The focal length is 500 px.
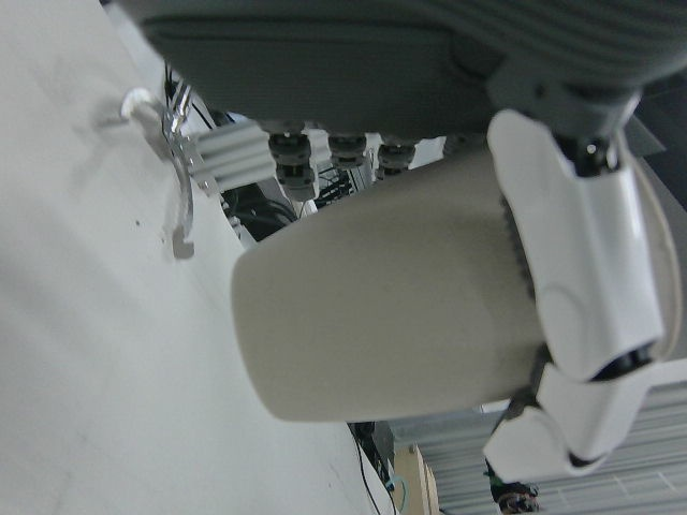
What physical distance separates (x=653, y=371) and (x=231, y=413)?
1.661ft

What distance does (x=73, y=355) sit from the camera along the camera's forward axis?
341mm

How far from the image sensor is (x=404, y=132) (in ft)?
0.31

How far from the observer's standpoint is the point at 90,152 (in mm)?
407

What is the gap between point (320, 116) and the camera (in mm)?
91

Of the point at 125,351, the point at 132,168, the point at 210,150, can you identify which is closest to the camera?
the point at 125,351

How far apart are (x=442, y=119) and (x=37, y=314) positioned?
322 millimetres

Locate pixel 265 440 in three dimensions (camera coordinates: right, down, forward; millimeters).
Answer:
(-96, 224, 601)

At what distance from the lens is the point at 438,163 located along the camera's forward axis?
12.0cm

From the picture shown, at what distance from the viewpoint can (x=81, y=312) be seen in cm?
35.7

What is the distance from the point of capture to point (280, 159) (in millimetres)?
163

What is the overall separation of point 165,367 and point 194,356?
0.171ft

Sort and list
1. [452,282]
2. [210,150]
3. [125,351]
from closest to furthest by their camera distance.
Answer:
[452,282] → [125,351] → [210,150]

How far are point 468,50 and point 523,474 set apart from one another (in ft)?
0.29

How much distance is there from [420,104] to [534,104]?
21 mm

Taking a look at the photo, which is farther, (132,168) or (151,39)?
(132,168)

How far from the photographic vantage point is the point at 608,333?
0.07 metres

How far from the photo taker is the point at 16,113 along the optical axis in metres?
0.34

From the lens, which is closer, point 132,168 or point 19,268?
point 19,268

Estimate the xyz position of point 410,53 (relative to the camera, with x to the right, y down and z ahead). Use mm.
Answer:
(10, -31, 75)

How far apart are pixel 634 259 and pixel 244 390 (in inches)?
21.71

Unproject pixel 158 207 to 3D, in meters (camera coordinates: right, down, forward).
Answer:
(-0.183, -0.047, 0.487)
